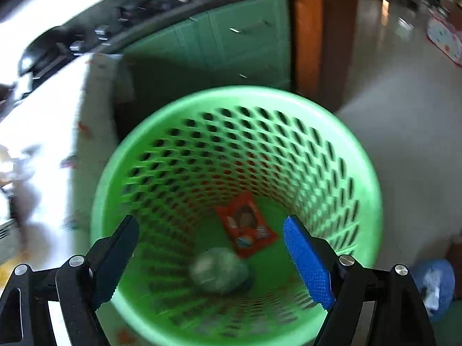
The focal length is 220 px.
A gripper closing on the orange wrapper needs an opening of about 7.1 cm.
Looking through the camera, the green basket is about 17.2 cm away.
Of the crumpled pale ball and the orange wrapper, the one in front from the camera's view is the crumpled pale ball.
